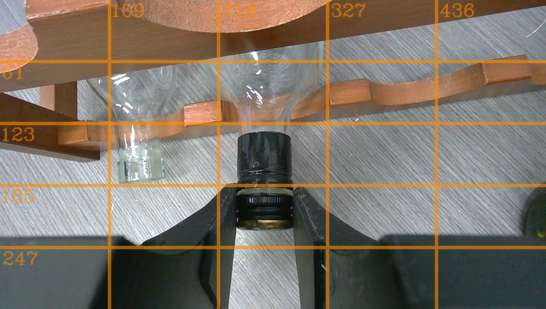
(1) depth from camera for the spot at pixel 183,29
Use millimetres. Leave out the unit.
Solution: 86
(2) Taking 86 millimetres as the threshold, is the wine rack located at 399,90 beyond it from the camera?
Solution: Yes
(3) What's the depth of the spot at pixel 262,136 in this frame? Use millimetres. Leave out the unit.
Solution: 138
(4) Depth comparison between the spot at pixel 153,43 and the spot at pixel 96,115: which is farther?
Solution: spot at pixel 96,115
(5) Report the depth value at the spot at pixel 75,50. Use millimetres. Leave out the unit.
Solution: 88
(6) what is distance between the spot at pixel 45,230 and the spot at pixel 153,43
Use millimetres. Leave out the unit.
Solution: 222
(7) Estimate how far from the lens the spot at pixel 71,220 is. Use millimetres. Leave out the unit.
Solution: 225
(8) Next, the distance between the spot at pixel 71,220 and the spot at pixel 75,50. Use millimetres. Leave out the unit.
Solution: 190
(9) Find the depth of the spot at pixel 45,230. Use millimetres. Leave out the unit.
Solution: 226
